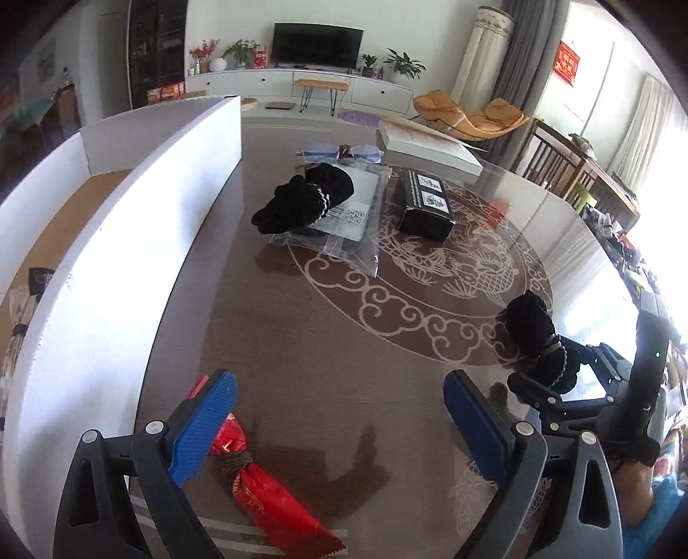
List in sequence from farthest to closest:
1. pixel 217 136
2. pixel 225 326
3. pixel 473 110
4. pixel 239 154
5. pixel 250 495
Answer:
pixel 473 110, pixel 239 154, pixel 217 136, pixel 225 326, pixel 250 495

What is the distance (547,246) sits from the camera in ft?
1.150

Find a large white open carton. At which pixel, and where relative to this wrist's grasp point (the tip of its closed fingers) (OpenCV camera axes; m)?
[142, 241], offset (-0.127, -0.072, 0.006)

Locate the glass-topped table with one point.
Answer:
(327, 344)

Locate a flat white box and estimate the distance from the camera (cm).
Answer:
(430, 146), 42.3 cm

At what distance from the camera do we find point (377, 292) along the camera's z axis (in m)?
0.225

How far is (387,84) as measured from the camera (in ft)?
6.486

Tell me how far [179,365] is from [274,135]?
1.363 ft

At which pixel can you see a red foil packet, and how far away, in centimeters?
(267, 486), 11.0 centimeters

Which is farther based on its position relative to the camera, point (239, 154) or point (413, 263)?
point (239, 154)

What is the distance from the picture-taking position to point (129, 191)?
0.110 meters

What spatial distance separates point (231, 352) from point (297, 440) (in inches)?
2.95

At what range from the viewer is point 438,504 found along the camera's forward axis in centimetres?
12.9

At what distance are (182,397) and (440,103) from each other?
243.1cm

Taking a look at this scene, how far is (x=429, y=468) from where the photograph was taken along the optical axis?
5.69 inches

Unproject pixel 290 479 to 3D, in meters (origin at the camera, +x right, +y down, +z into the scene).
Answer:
(-0.028, 0.109, 0.131)

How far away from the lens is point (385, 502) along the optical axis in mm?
129

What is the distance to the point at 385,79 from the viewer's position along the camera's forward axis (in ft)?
6.713

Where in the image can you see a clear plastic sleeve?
(344, 241)

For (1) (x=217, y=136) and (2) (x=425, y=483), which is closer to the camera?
(2) (x=425, y=483)

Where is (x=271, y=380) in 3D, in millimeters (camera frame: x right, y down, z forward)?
(-43, 54, 167)

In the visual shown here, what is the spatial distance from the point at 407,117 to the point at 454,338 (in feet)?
9.526

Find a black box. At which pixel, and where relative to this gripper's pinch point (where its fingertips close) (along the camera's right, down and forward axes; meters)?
(426, 202), offset (0.098, -0.140, 0.134)
